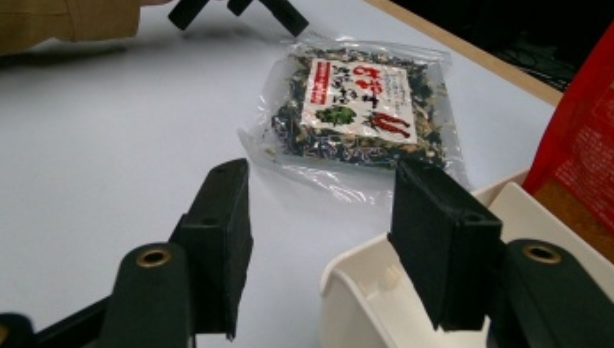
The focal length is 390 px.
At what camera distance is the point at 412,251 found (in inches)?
3.66

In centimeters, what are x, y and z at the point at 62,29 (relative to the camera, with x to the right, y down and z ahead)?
(-22.8, -13.5, 34.3)

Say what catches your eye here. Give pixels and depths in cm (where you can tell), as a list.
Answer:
- bag (361, 112): 34.5 cm
- tray (375, 304)

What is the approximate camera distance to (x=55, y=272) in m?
0.232

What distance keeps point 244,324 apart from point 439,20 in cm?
166.8

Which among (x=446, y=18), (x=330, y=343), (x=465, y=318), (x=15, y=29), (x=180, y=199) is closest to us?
(x=465, y=318)

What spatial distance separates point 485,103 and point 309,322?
29.6cm

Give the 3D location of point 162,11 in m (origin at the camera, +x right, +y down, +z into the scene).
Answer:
(-0.188, -0.211, 0.483)

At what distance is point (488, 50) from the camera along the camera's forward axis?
6.113 feet

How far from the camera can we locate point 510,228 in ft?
0.783

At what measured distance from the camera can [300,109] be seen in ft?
1.105

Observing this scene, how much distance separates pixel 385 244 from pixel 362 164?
0.105 m

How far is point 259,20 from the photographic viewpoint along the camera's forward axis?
1.610 feet

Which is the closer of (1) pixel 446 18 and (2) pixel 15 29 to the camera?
(2) pixel 15 29

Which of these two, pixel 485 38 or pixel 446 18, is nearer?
pixel 446 18

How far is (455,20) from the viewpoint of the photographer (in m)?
1.577

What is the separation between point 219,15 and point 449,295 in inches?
19.45

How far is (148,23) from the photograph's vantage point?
45.8cm
